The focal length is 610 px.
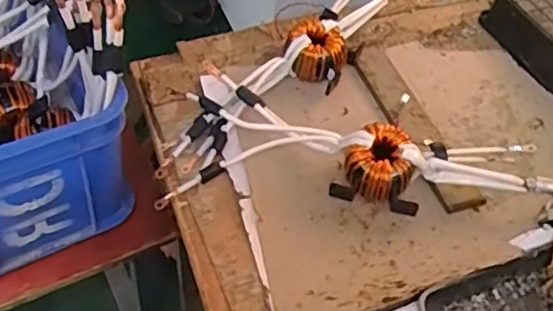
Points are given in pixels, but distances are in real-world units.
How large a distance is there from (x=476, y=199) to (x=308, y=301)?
24.8 centimetres

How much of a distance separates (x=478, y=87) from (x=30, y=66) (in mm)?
643

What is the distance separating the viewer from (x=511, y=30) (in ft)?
3.139

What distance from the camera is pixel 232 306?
663 millimetres

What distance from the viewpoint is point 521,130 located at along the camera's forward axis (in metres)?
0.841

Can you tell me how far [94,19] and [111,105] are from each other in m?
0.098

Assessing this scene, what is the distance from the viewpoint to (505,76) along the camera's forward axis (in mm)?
916

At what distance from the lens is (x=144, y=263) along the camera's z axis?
4.805 ft

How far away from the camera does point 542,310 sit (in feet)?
2.134

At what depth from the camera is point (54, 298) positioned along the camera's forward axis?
145.6cm

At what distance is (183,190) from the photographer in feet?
2.431

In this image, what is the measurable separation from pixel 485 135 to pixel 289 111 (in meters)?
0.266

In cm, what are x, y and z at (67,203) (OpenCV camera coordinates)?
(-24.7, 5.5, 73.3)

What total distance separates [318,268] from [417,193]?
0.536ft

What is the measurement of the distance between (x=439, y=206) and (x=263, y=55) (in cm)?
33.8

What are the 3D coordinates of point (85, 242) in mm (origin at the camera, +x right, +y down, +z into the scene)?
(-238, 106, 779)

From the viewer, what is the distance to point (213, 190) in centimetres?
74.7

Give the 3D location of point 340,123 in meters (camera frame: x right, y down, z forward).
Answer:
(0.088, -0.046, 0.843)
